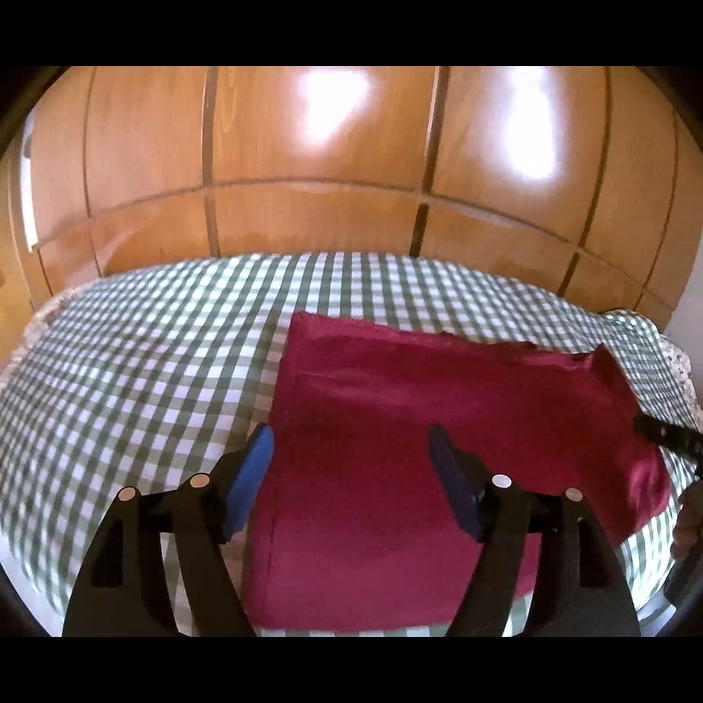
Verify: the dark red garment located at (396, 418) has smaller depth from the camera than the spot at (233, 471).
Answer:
no
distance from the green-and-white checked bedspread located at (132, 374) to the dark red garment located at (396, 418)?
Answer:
approximately 11.1 inches
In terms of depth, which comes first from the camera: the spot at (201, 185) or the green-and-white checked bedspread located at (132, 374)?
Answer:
the green-and-white checked bedspread located at (132, 374)
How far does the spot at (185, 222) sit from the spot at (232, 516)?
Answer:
approximately 22.0 inches
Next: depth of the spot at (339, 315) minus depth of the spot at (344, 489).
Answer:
approximately 6.6 inches
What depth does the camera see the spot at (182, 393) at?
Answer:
approximately 8.8 inches
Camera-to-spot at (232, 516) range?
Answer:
approximately 2.7 inches
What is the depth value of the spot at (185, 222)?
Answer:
approximately 16.4 inches
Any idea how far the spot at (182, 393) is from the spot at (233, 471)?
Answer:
approximately 7.4 inches
